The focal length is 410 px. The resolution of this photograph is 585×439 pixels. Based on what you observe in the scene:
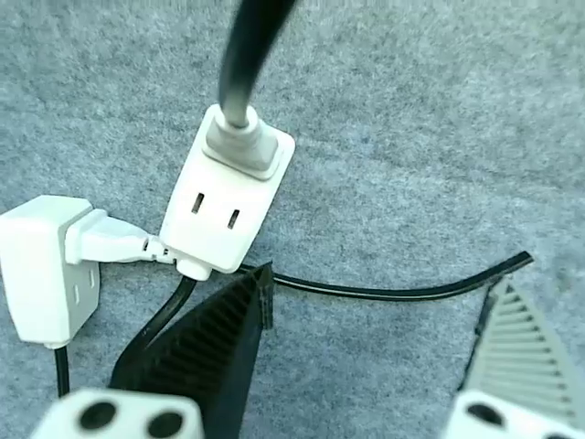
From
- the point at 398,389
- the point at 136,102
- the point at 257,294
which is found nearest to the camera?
the point at 257,294

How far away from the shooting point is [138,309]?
0.166 metres

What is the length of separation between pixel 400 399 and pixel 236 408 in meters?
0.098

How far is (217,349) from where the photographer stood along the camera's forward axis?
9.4 centimetres

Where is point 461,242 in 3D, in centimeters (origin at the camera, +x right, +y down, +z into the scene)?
(6.0, 0.8, 14.6)

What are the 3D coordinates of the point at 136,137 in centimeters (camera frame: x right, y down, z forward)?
(-5.4, -2.8, 14.4)

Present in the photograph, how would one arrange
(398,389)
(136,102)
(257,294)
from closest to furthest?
(257,294), (136,102), (398,389)

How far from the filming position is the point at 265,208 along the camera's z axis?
126mm

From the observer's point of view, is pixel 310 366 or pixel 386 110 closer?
pixel 386 110

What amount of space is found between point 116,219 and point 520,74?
14.2 cm

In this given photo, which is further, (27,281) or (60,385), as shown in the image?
(60,385)

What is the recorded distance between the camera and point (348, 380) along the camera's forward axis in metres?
0.169

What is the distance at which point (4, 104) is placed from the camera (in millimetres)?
144

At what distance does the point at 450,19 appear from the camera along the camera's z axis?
0.409 ft

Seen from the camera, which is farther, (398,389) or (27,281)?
(398,389)

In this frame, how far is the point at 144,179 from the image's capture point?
14.9 centimetres

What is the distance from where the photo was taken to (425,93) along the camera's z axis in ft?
0.432

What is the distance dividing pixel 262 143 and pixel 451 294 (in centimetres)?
9.4

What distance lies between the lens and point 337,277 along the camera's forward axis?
155 mm

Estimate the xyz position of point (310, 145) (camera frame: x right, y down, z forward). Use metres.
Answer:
(0.006, -0.025, 0.140)

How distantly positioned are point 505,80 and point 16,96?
162 millimetres

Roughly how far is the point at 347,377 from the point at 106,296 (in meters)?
0.103
